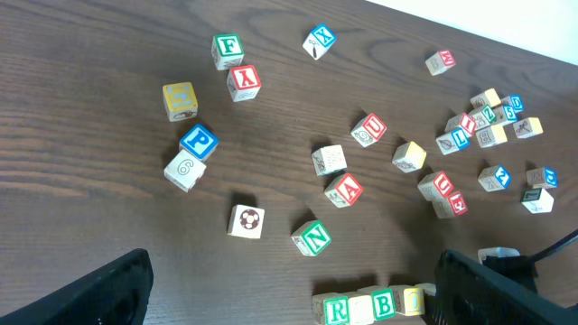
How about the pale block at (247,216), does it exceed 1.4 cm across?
yep
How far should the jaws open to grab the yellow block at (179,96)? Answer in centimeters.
around 3.0 cm
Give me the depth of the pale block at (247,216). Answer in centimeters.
around 30.5 cm
